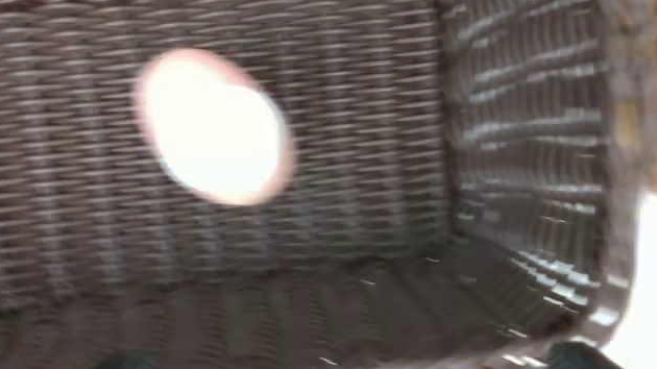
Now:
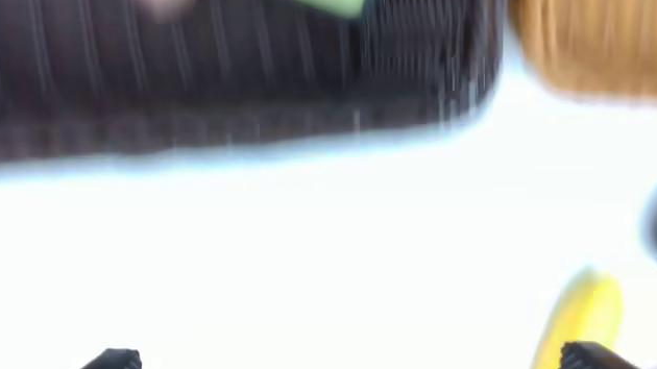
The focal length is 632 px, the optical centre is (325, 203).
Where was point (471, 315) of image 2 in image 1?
out of view
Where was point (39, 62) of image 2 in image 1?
[113, 258]
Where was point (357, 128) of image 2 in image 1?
out of view
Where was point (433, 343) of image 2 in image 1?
out of view
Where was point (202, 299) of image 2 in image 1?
out of view
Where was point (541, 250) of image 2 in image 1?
out of view
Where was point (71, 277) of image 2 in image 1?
out of view
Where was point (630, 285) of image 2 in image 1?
out of view
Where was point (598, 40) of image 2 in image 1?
out of view
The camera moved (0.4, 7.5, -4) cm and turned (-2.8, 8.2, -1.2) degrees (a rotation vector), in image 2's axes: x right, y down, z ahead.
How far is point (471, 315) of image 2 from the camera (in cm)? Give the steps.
Match in image 1: out of view, so can't triangulate
Estimated depth ≈ 38.5 cm
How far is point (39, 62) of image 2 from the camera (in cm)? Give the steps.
Match in image 1: (113, 258)
Lens distortion: small
Without the rotation = (113, 258) rotated by (2.8, -8.2, 1.2) degrees = (6, 224)
Shift in y = 224 − 62 = 162 px
Pixels from centre = 224 − 203 = 21 px
Depth = (focal length × move down − pixels from centre × move ahead) / shift = (632 × 7.5 − 21 × (-4)) / 162 = (4740 − (-84)) / 162 = 4824 / 162 = 29.8 cm
